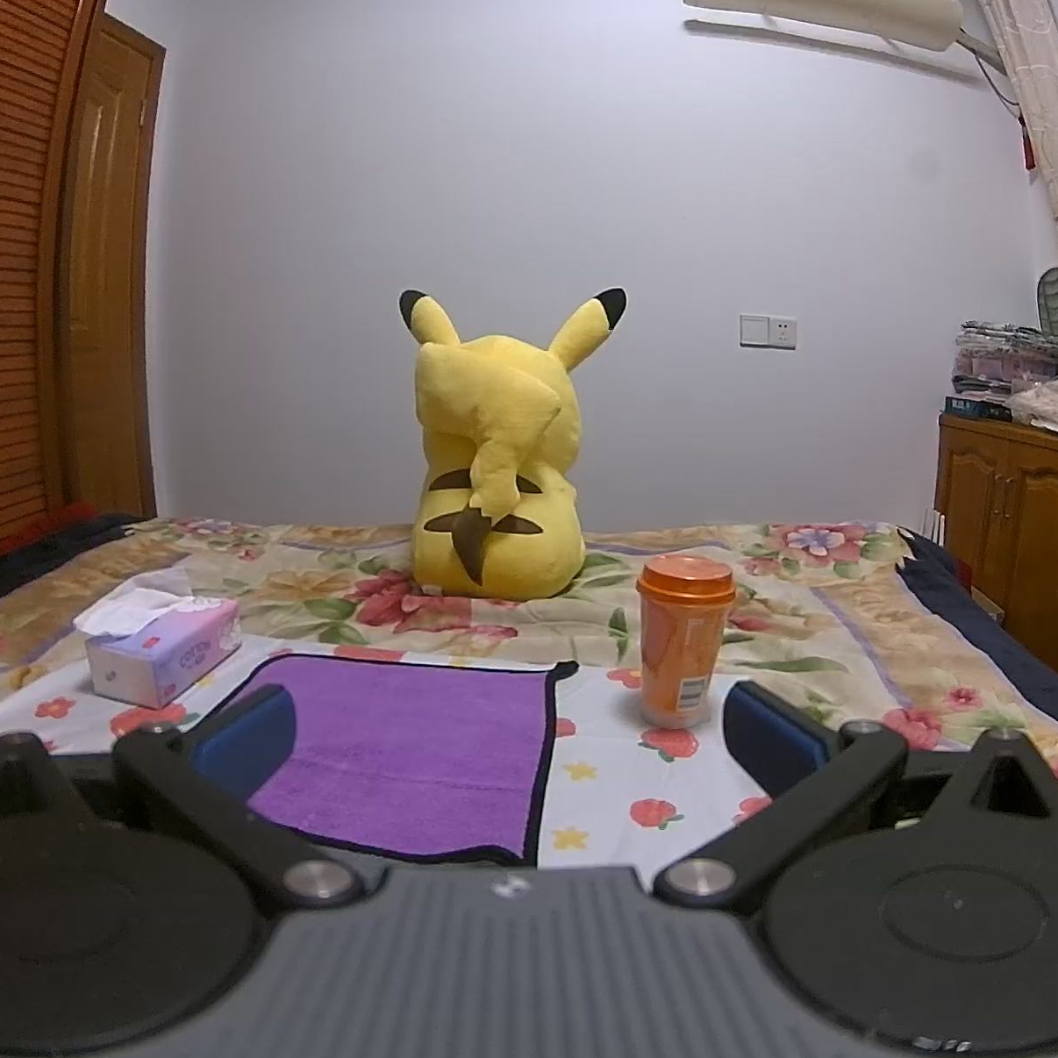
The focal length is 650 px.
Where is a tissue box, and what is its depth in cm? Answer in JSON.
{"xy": [146, 667], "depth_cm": 50.2}
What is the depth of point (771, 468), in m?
1.795
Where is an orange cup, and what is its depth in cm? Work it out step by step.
Pixel: (687, 591)
Opposite edges: (640, 641), (721, 641)
Size in the image = 721 - 640 = 81 px
Actual size ≈ 6.7 cm
Distance = focal length · actual size / size in the image = 650 · 6.7 / 81 = 53.8 cm
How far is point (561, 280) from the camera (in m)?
1.741
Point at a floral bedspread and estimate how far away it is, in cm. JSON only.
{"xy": [828, 627], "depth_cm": 75.7}
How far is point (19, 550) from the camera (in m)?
0.820
